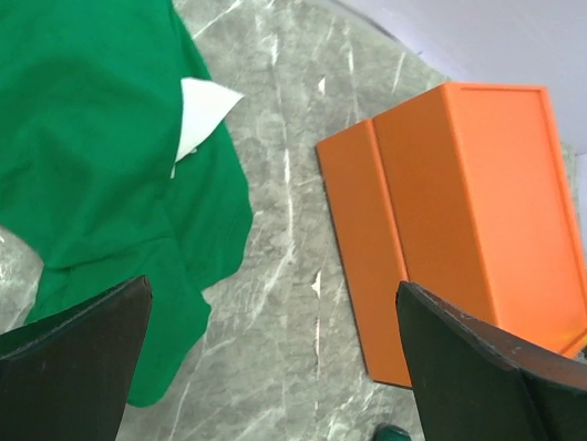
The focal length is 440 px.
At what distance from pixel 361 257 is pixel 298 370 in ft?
0.37

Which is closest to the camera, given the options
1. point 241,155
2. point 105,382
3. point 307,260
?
point 105,382

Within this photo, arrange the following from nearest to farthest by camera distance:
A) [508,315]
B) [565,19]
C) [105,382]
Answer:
[105,382] → [508,315] → [565,19]

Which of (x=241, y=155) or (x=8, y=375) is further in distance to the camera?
(x=241, y=155)

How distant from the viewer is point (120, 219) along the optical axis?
257mm

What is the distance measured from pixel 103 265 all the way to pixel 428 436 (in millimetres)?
207

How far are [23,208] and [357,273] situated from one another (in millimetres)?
267

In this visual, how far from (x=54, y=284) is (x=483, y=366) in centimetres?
24.5

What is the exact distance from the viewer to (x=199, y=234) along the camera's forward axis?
1.017ft

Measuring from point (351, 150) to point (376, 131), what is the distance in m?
0.03

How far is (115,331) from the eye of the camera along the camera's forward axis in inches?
4.67

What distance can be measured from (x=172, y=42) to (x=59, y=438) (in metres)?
0.26

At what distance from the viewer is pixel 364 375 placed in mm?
412

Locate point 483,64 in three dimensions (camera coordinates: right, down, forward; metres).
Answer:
(0.253, -0.207, 0.583)

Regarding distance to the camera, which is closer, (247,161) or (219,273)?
(219,273)

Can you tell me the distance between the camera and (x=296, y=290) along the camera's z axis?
0.38m

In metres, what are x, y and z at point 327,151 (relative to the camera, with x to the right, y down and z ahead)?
(0.031, -0.063, 0.400)

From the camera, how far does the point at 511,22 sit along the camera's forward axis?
1.656 ft

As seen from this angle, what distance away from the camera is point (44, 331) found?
3.62 inches

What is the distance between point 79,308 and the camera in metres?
0.11

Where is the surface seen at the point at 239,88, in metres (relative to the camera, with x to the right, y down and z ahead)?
(-0.046, -0.114, 0.378)

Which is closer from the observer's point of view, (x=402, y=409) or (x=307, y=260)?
(x=307, y=260)

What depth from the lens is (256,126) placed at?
38.2 cm
